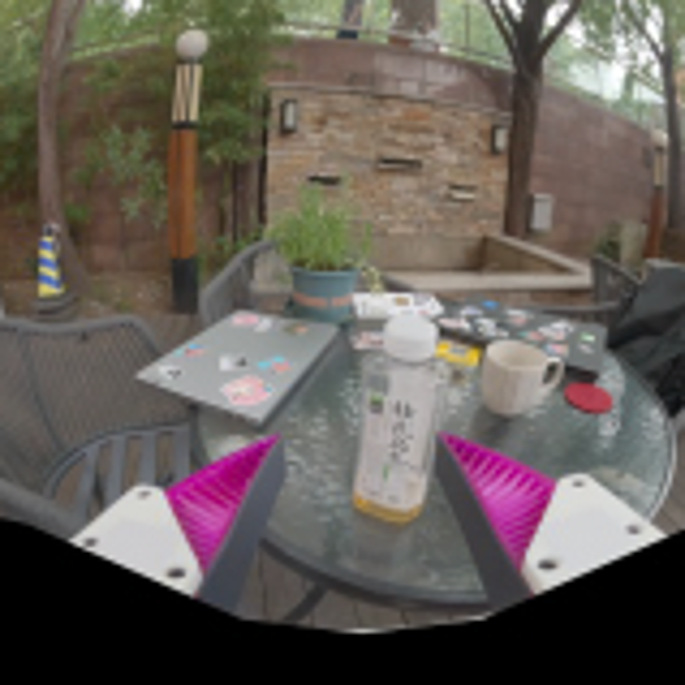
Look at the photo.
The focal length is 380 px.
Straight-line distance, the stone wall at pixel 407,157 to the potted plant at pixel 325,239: 125.9 in.
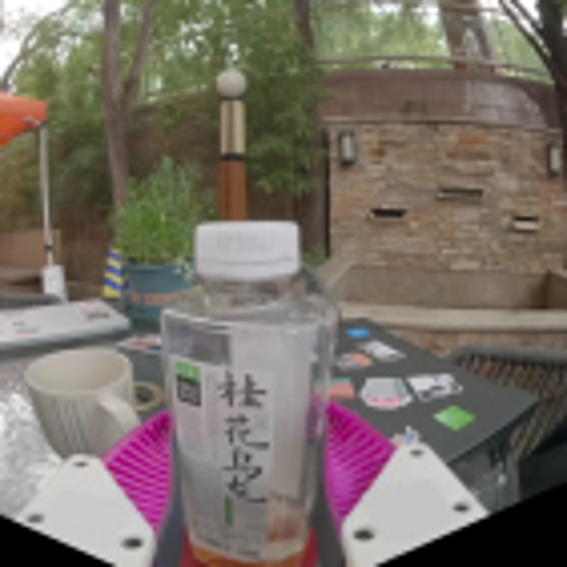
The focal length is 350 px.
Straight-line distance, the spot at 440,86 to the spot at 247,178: 87.3 in.
